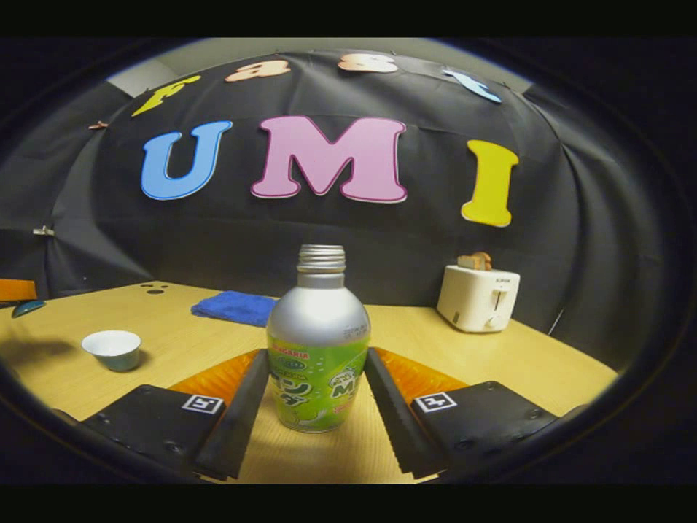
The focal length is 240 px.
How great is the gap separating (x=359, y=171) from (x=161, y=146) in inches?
22.25

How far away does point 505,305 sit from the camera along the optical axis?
0.40 m

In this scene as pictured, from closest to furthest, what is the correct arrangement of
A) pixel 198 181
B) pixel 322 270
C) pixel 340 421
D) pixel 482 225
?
pixel 322 270
pixel 340 421
pixel 198 181
pixel 482 225

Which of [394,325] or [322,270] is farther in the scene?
[394,325]

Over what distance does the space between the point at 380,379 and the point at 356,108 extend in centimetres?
62.3

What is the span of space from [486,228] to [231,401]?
2.151 feet

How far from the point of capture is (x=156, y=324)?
304 mm

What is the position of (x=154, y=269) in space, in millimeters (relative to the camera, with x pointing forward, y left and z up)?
(550, 614, -25)

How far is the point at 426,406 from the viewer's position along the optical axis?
0.07m

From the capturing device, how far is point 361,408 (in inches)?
7.74

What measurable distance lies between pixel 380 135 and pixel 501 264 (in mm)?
509

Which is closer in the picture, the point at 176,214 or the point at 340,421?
the point at 340,421

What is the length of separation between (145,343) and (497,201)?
33.17 inches

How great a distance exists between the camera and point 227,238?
21.07 inches

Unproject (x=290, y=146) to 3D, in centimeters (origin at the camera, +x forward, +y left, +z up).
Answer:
(47.8, 12.8, 31.2)

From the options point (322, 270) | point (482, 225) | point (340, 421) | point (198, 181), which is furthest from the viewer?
point (482, 225)

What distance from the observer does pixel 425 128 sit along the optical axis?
1.579ft

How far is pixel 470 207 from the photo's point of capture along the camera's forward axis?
52.8cm

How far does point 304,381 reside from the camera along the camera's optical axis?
113 millimetres

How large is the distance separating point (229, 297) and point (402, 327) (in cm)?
40.3

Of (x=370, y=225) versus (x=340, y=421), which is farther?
(x=370, y=225)

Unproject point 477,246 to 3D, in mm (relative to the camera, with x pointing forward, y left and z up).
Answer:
(558, -351, 48)

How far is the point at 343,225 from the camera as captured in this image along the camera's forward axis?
0.54m
